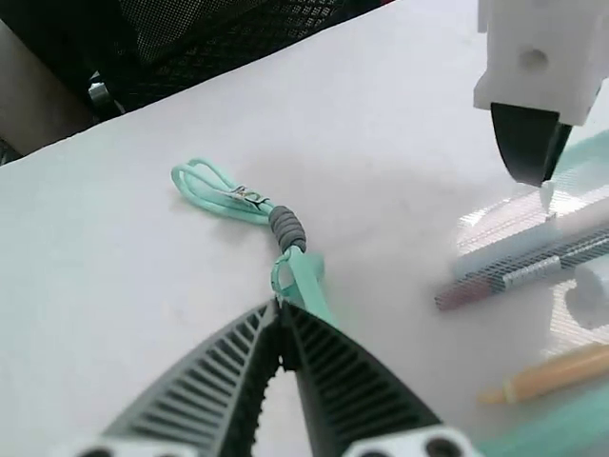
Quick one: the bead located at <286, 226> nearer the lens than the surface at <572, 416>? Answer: Nope
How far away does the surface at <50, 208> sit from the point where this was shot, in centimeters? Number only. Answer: 38.0
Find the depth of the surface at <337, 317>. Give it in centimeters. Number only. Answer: 23.7
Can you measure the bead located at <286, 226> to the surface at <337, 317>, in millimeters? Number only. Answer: 67
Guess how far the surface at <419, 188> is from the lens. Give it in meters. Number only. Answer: 0.281
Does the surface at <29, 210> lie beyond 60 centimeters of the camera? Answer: Nope
